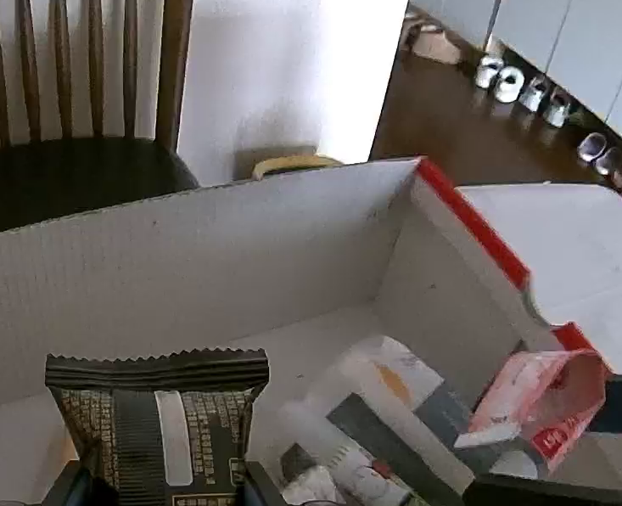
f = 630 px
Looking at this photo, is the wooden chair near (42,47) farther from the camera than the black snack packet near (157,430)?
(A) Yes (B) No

A

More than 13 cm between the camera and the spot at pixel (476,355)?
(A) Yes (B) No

A

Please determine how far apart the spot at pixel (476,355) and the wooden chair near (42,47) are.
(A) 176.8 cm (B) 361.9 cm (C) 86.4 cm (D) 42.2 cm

C

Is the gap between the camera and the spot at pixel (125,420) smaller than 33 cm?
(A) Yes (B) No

A

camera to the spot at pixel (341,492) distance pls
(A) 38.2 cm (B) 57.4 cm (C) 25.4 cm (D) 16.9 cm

C

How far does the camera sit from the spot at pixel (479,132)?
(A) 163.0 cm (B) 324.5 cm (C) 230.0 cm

C

